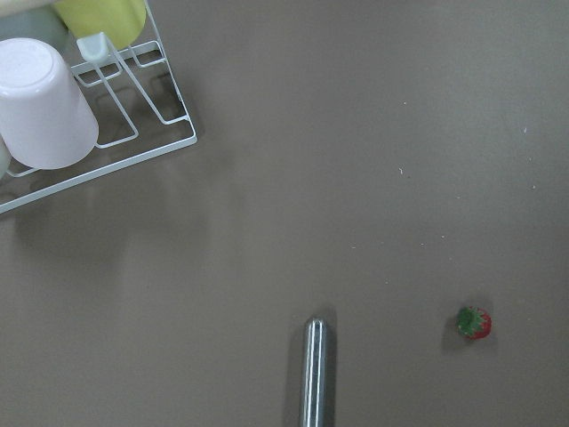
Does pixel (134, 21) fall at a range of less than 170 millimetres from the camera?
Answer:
no
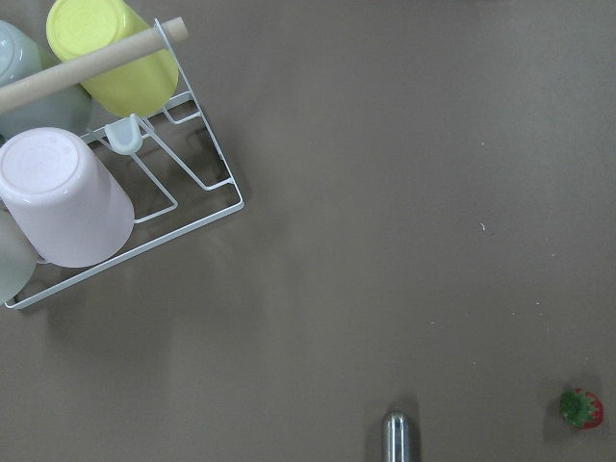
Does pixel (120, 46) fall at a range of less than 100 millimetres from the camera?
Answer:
no
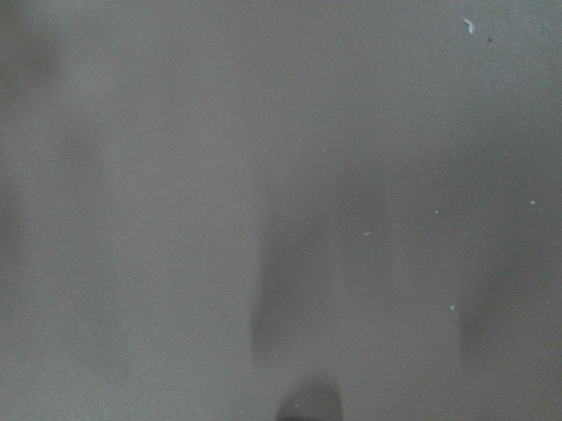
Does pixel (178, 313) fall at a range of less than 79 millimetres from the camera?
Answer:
no
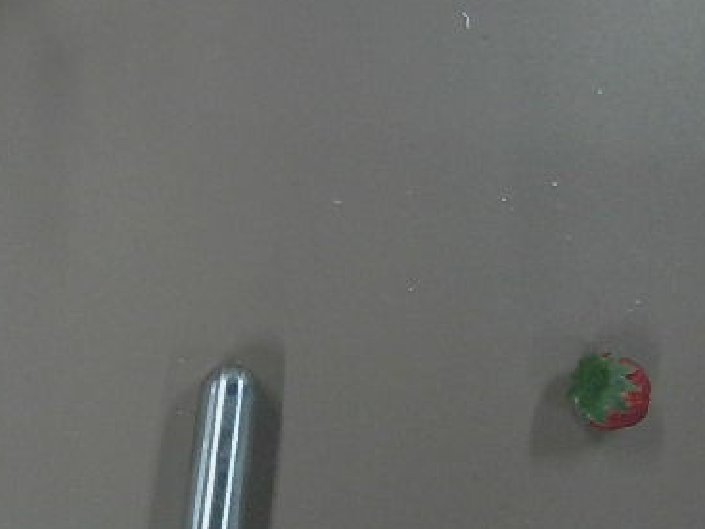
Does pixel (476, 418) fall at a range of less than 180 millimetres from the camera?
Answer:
no
